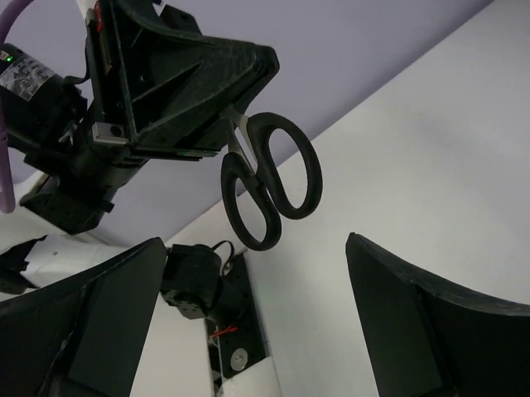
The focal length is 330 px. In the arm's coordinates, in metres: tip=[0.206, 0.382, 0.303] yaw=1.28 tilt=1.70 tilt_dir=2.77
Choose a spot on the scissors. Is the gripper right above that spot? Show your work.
Scissors: pixel (263, 184)
Spot straight below the gripper: below the image
Gap right in the image: about 0.010 m
Gap up in the image: about 0.029 m
Image right, in the arm's axes = (cos(yaw), sin(yaw)) = (cos(1.28), sin(1.28)) = (0.287, 0.958)
Image up, in the arm's axes = (-sin(yaw), cos(yaw)) = (-0.958, 0.287)
Move = gap right * image right + gap up * image up = 0.010 * (0.287, 0.958) + 0.029 * (-0.958, 0.287) = (-0.025, 0.018) m
Goal = tip + move = (0.206, 0.382) + (-0.025, 0.018) = (0.181, 0.400) m
Length of the move = sqrt((-0.025)^2 + 0.018^2) = 0.031 m
Lined up (within 0.02 m)? 0.031 >= 0.02, so no
